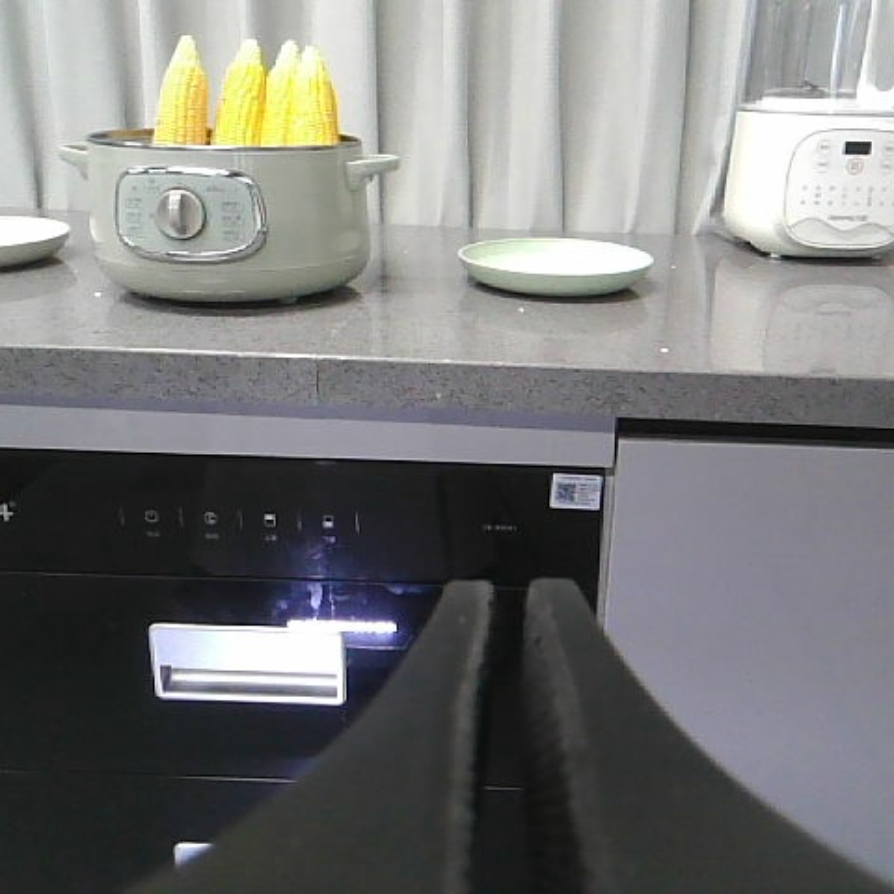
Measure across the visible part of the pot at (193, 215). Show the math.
Actual size ≈ 23.1 cm
Endpoints: (91, 212), (367, 222)
Size in the image = √((367 − 91)² + (222 − 212)²) = 276 px
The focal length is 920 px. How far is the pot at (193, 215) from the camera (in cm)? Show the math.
Depth = focal length × actual size / size in the image = 920 × 23.1 / 276 = 77.0 cm
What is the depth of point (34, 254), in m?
0.919
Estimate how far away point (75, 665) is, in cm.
79.6
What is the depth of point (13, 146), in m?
1.256
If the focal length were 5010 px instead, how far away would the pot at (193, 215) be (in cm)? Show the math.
Depth = focal length × actual size / size in the image = 5010 × 23.1 / 276 = 419.3 cm
